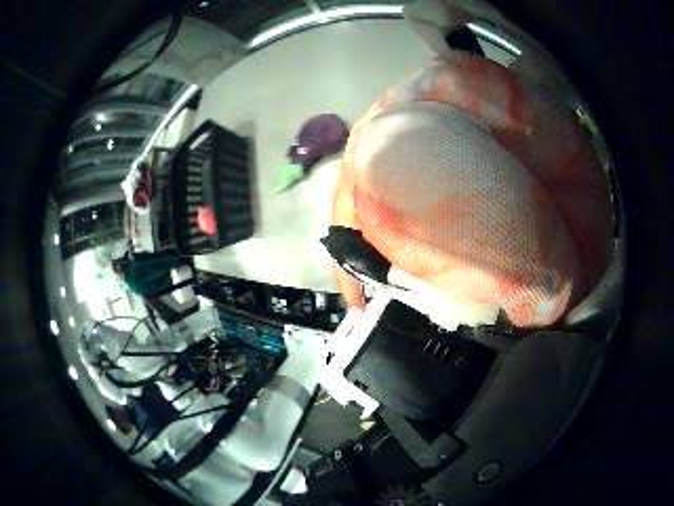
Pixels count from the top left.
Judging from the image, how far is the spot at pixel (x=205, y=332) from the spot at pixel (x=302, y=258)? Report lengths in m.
about 0.500 meters
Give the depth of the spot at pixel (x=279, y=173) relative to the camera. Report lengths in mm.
about 382 millimeters
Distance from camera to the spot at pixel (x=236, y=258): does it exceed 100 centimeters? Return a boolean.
false
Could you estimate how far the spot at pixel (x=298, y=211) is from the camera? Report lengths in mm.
about 388 millimeters
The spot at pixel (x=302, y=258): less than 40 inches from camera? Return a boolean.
true
